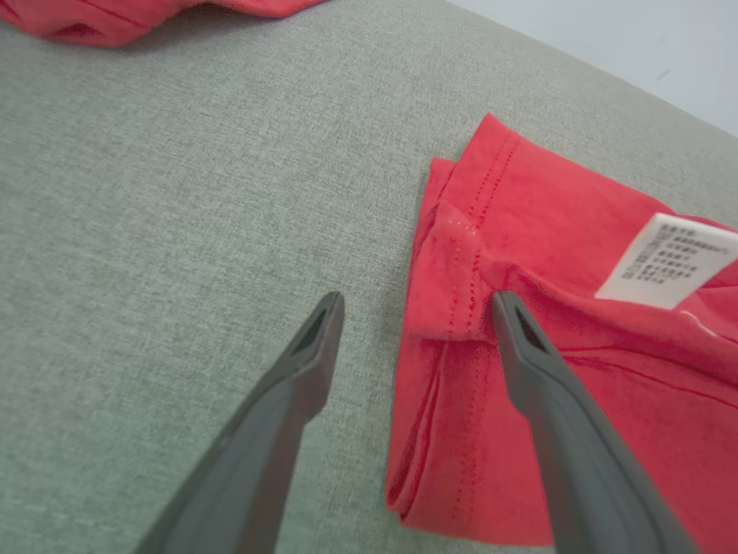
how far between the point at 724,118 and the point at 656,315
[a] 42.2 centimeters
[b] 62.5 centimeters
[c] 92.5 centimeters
b
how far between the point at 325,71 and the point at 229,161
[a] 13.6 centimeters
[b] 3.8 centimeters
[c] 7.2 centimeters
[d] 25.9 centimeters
c
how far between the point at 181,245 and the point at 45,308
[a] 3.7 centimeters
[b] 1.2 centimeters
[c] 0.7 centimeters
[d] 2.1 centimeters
a
